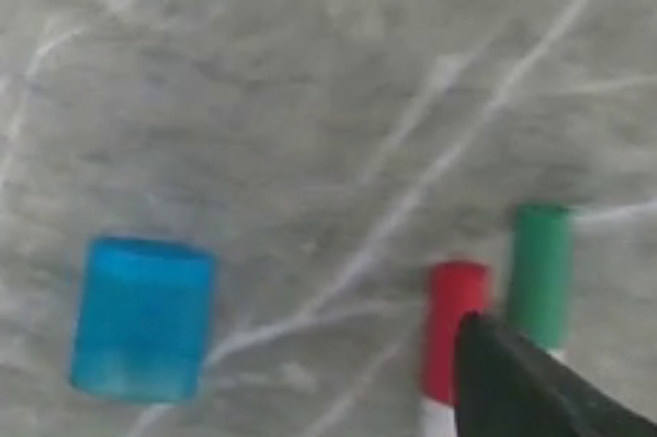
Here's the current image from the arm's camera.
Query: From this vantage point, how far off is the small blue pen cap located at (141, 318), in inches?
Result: Roughly 9.0 inches
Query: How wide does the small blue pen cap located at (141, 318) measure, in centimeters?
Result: Roughly 2.7 centimeters
